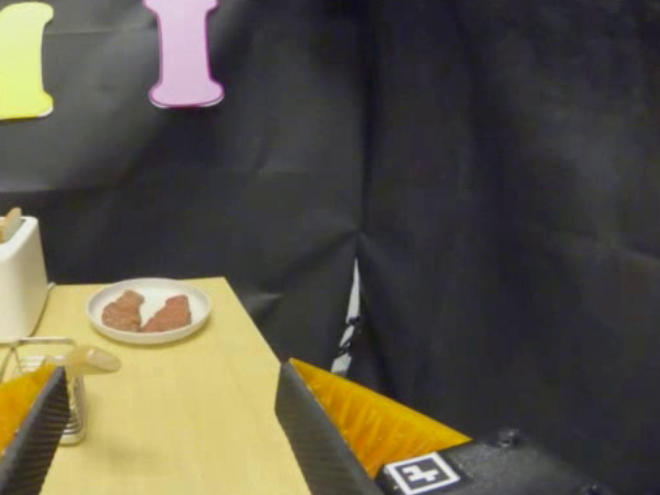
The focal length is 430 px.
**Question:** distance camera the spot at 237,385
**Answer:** About 0.500 metres

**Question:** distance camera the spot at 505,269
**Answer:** About 0.742 metres

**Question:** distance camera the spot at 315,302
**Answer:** About 1.160 metres

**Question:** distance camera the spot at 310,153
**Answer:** About 0.996 metres

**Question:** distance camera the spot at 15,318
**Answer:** About 0.460 metres

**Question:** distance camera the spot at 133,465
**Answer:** About 0.335 metres

